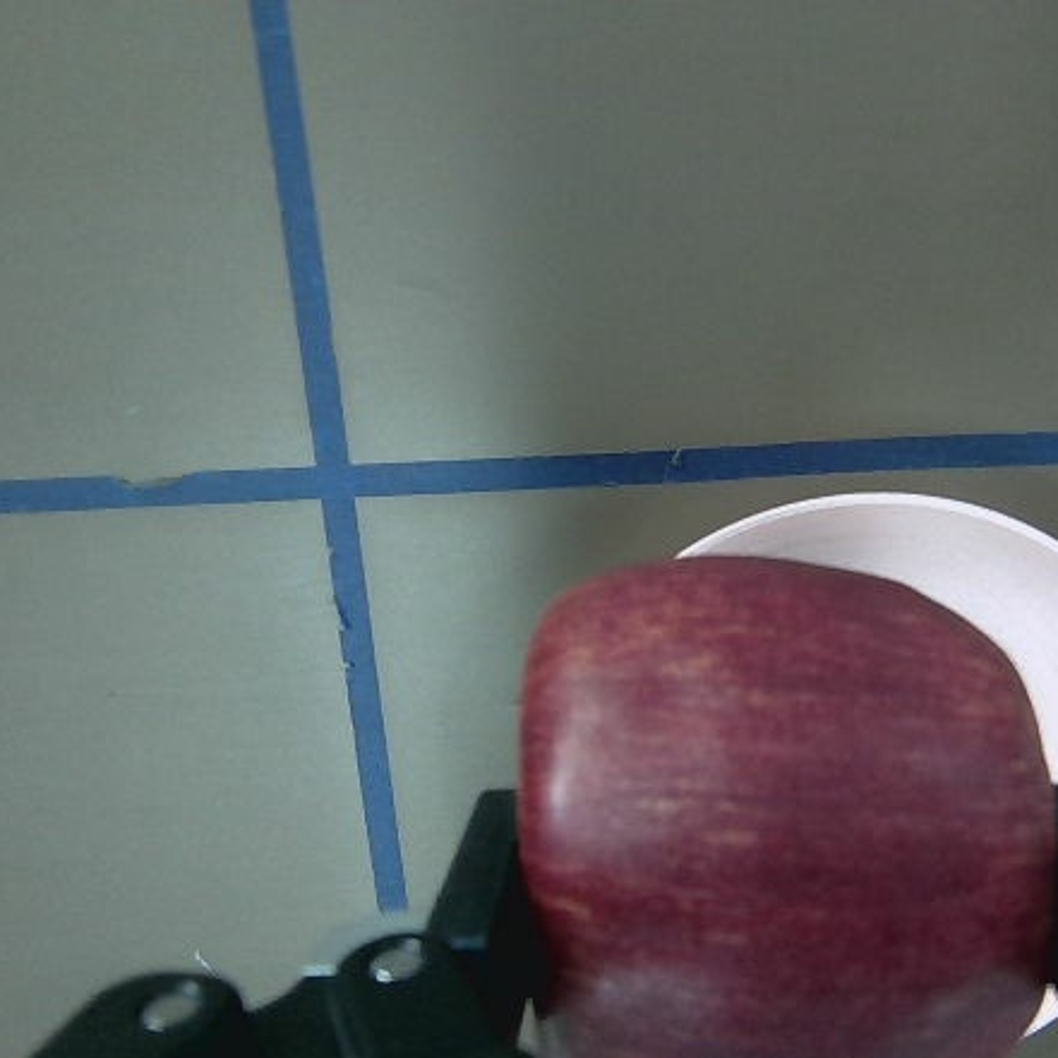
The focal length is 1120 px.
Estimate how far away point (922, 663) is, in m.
0.14
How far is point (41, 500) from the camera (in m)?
0.33
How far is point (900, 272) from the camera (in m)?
0.32
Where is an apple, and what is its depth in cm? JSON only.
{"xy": [785, 804], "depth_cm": 12.4}
